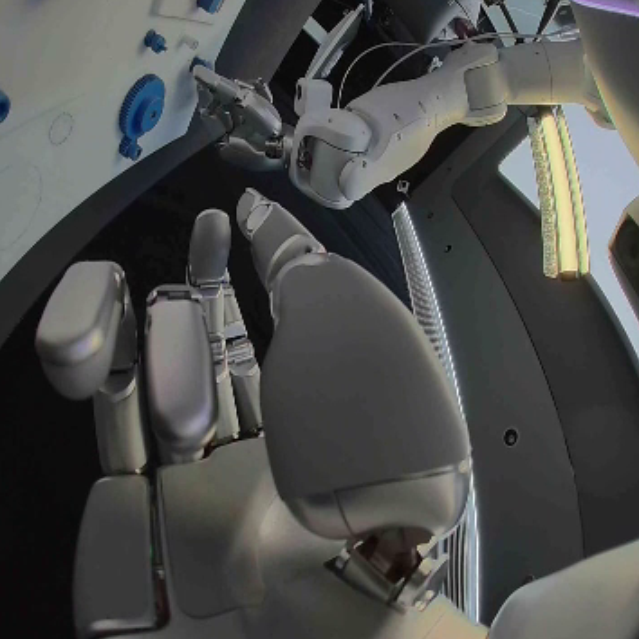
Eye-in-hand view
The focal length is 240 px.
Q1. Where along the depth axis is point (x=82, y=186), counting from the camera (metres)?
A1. 0.150 metres

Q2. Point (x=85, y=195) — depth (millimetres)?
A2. 163 millimetres

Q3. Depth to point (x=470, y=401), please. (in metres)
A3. 1.411 metres

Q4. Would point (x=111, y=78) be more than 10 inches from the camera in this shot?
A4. Nope

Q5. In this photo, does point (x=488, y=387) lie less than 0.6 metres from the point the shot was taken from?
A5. Nope

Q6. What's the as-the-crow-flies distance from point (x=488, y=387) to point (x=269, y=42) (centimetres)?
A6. 173.0 centimetres

